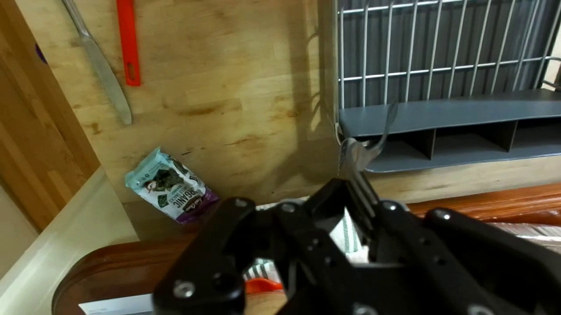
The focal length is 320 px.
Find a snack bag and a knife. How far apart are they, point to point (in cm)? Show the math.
Snack bag: at (162, 180), depth ≈ 52.6 cm
Knife: at (100, 64), depth ≈ 46.3 cm
Gap across the image ≈ 18.5 cm
Depth gap = 52.6 - 46.3 = 6.3 cm
Distance = √(gap across the image² + depth gap²) = √(18.5² + 6.3²) = 19.5 cm
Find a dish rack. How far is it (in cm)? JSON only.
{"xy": [456, 67], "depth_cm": 44.1}
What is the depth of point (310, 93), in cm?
50.0
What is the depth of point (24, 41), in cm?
132.8
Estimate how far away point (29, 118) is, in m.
1.499
